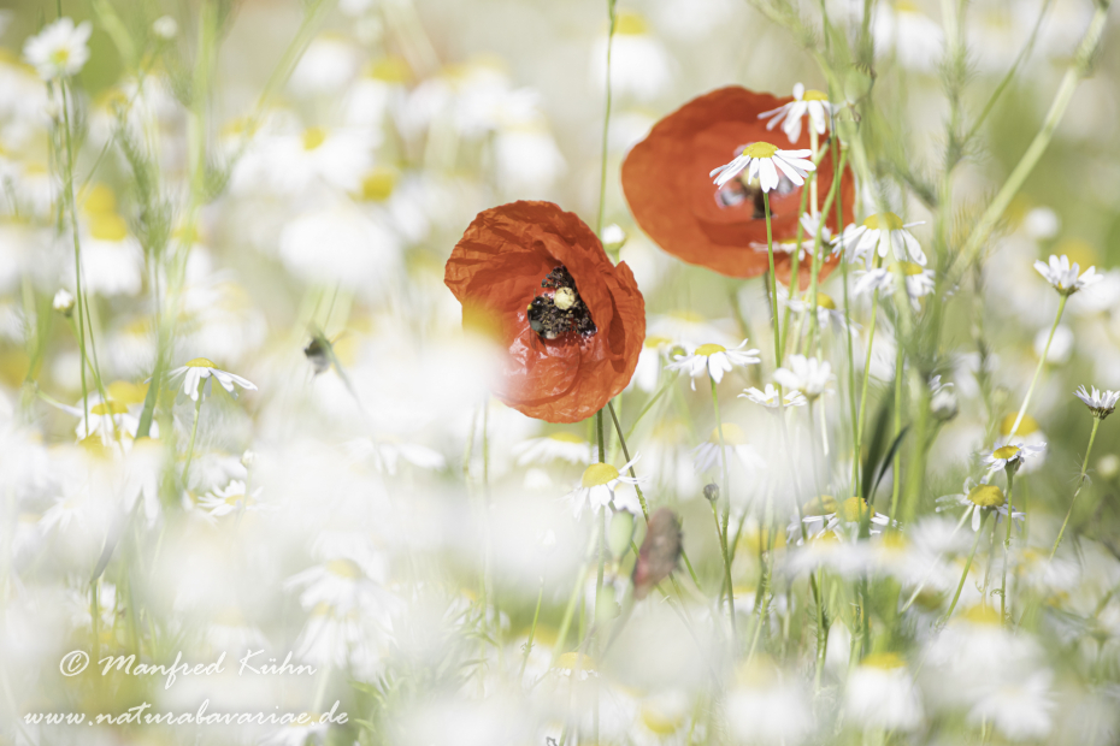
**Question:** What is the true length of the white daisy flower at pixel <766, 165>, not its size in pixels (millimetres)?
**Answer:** approximately 24 mm

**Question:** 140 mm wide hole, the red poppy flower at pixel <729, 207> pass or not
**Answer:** yes

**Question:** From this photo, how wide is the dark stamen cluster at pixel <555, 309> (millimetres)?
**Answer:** approximately 17 mm

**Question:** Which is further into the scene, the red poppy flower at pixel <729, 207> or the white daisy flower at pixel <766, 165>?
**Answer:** the red poppy flower

